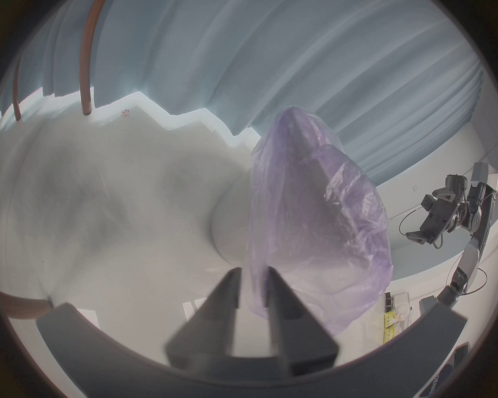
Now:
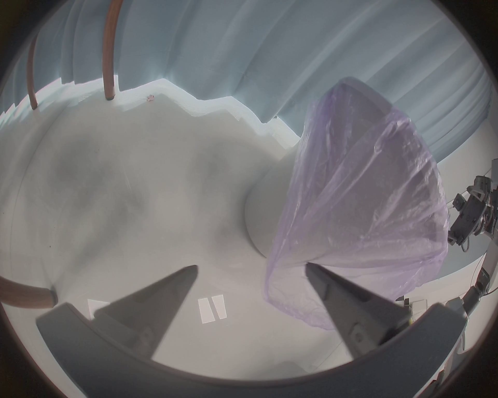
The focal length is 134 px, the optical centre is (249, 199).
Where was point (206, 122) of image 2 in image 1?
[179, 136]
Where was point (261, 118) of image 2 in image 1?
[232, 130]
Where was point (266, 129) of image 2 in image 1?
[238, 140]
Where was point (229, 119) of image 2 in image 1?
[201, 132]
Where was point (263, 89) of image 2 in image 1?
[235, 102]
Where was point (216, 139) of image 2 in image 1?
[188, 154]
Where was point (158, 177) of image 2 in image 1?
[134, 194]
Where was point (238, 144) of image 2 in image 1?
[209, 157]
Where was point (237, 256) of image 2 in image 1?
[208, 263]
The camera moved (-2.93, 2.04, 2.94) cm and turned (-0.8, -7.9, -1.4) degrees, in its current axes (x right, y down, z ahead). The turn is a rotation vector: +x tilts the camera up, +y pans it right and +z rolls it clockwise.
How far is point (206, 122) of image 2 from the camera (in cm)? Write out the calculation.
In image 1: (179, 136)
Lens distortion: too large to triangulate
Depth by eye ~ 30.4 cm
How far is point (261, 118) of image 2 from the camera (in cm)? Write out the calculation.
In image 1: (232, 130)
Lens distortion: too large to triangulate
Depth by eye ~ 37.9 cm
